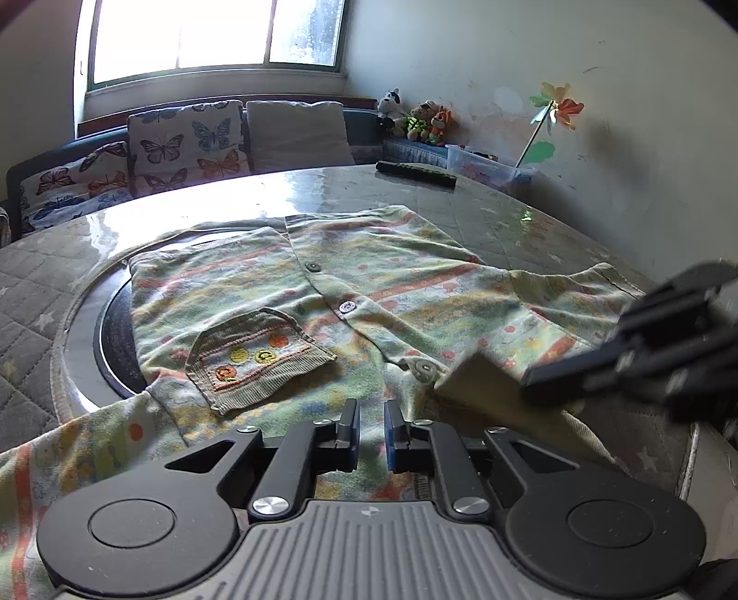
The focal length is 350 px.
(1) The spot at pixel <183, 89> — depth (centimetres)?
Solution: 167.2 cm
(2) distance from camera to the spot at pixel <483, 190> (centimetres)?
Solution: 65.0 cm
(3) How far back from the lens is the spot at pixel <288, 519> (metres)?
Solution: 0.057 m
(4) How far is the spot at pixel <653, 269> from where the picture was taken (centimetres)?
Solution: 118.5 cm
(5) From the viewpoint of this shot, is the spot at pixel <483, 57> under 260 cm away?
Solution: yep
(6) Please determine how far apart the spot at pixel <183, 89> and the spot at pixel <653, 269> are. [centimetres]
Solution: 297.3 cm
